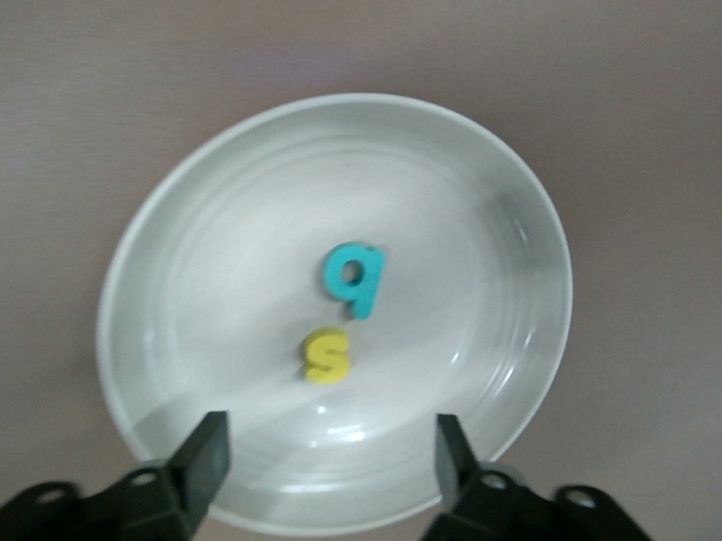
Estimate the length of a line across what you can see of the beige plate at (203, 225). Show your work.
Real span ≈ 19.4 cm
Edge pixels: (137, 457), (530, 172)
Span in pixels = √((530 − 137)² + (457 − 172)²) = 485 px
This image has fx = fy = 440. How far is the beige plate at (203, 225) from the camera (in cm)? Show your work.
Depth = focal length × real span ÷ span in pixels = 440 × 19.4 ÷ 485 = 17.6 cm
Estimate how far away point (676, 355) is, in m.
0.264
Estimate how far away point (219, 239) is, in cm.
17.5
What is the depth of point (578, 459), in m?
0.273
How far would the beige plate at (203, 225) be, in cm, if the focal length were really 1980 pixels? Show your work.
Depth = focal length × real span ÷ span in pixels = 1980 × 19.4 ÷ 485 = 79.2 cm
